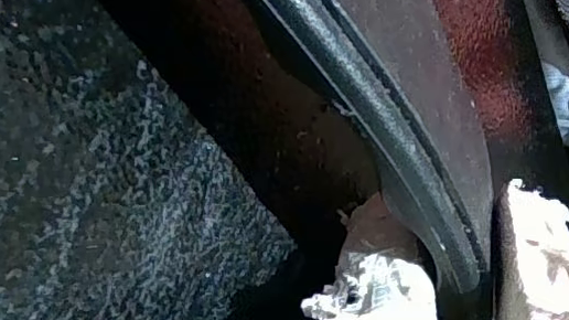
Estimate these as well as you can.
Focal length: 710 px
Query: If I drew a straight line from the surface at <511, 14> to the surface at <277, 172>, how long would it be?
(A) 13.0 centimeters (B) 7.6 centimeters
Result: B
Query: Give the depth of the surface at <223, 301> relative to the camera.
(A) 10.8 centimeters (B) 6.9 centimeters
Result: A
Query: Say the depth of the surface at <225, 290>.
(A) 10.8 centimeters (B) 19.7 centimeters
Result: A
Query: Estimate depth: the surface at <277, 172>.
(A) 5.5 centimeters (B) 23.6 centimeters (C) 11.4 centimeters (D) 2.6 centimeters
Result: C
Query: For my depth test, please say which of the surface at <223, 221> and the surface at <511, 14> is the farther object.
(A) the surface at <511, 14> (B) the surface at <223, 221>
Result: A
